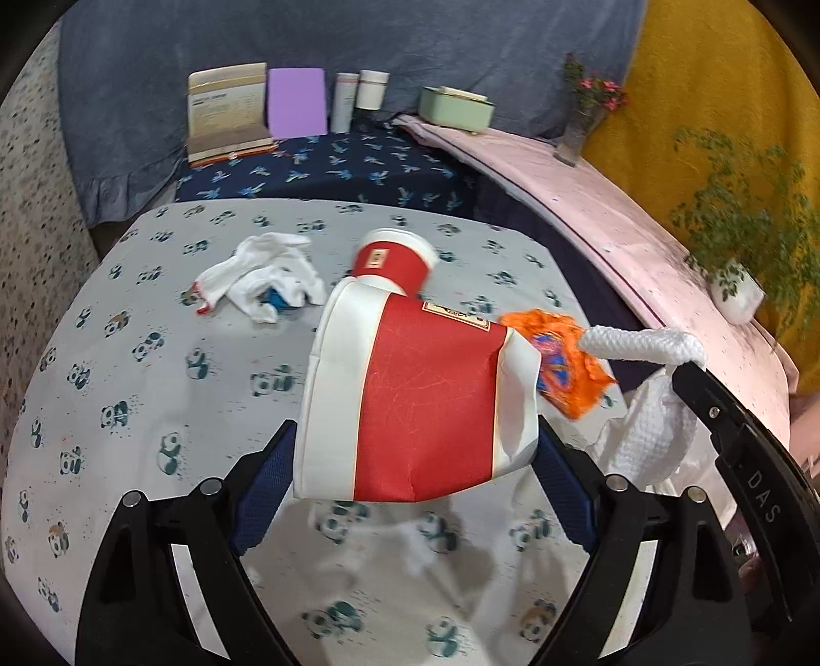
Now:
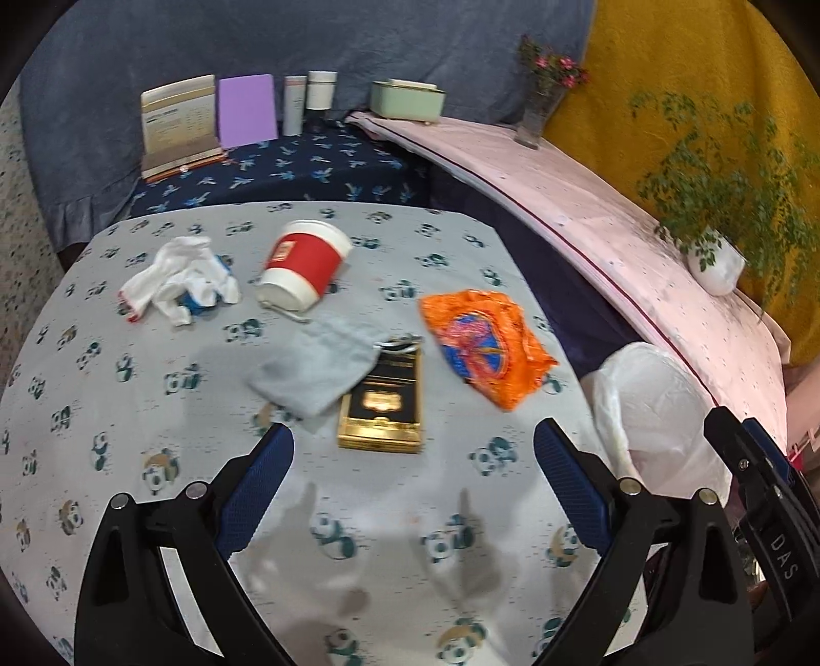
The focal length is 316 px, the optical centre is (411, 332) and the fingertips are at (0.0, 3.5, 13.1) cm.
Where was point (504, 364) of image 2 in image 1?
[570, 380]
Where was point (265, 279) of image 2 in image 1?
[362, 286]
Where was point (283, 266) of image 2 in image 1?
[380, 274]
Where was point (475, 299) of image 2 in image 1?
[548, 321]
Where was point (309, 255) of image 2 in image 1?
[402, 265]
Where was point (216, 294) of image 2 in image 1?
[304, 294]
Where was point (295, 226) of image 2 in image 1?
[384, 234]
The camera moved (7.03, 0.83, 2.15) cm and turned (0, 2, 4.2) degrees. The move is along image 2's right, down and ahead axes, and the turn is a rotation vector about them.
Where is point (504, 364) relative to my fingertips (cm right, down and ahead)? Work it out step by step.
Match in image 1: (570, 380)
Lens distortion: too large to triangulate
Depth ≈ 26.7 cm
Right of the camera ≈ 8.2 cm
Down from the camera ≈ 2.8 cm
From the fingertips = (right, down, depth) - fingertips = (8.2, 2.8, 26.7) - (0.0, 3.5, 13.1) = (8.2, -0.7, 13.6) cm
Is that point where the fingertips would close? no
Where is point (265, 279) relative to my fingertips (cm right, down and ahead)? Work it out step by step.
Match in image 1: (362, 286)
Lens distortion: too large to triangulate
Depth ≈ 25.0 cm
Right of the camera ≈ -12.6 cm
Down from the camera ≈ -4.6 cm
From the fingertips = (right, down, depth) - fingertips = (-12.6, -4.6, 25.0) - (0.0, 3.5, 13.1) = (-12.6, -8.1, 11.9) cm
Is that point where the fingertips would close? no
